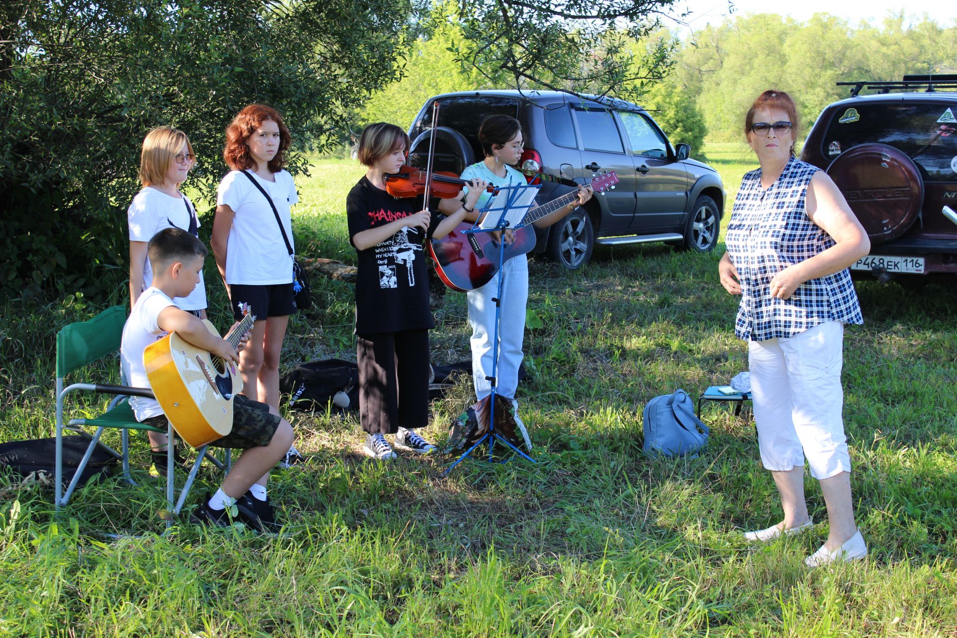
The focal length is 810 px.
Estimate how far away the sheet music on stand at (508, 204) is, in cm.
443.0
